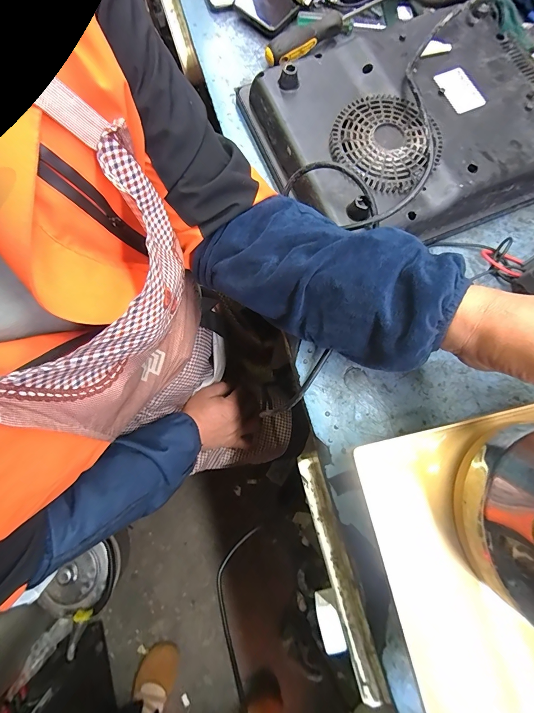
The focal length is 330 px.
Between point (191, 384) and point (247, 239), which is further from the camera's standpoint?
point (191, 384)

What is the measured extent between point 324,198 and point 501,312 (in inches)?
8.02

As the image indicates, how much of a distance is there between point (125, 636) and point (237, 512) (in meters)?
0.466

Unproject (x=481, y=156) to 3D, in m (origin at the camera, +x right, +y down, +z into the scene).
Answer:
(0.228, -0.216, 0.332)

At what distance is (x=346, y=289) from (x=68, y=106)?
0.214 meters

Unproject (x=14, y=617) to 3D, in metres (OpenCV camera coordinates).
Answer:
(-0.658, 0.661, 0.927)

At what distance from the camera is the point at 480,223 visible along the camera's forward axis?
14.72 inches

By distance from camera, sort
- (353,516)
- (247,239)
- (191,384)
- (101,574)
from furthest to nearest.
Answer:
(101,574) > (191,384) > (353,516) > (247,239)

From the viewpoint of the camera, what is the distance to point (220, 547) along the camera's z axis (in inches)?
42.91

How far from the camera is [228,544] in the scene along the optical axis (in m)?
1.090

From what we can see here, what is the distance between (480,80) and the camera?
13.68 inches

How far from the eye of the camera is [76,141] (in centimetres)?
17.6

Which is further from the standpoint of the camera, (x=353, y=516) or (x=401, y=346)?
(x=353, y=516)

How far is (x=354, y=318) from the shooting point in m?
0.257

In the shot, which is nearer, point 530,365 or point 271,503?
point 530,365

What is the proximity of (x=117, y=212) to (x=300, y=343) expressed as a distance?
21.4 cm

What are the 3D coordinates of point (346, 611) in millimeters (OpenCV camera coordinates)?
(75, 240, 357)

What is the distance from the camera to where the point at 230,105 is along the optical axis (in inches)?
15.37

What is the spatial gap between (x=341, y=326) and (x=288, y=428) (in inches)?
15.74

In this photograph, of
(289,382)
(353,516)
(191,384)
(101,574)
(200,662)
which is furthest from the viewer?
(200,662)

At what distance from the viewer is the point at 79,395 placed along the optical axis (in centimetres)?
24.8

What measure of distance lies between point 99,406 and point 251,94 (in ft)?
1.283

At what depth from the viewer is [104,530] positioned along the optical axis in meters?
0.396
